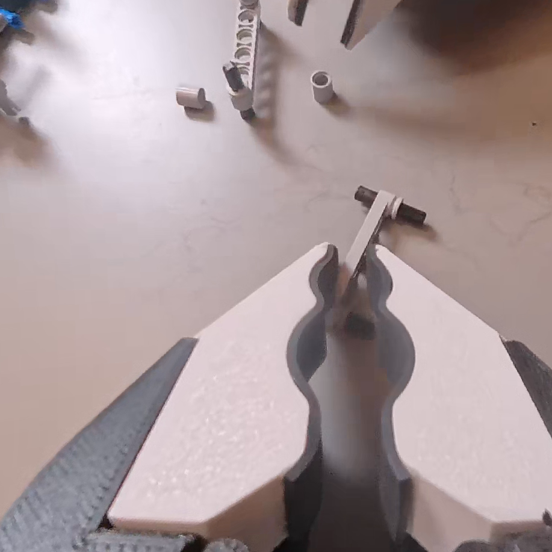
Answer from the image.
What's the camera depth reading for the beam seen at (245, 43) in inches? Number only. 7.0
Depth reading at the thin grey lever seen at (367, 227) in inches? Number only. 6.0
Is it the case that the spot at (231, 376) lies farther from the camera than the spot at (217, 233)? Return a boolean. False
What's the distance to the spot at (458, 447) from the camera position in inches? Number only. 2.7
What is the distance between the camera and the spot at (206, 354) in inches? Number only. 3.7
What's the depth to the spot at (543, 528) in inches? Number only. 2.3
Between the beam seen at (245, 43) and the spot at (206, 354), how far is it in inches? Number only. 5.0
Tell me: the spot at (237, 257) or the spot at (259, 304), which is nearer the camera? spot at (259, 304)
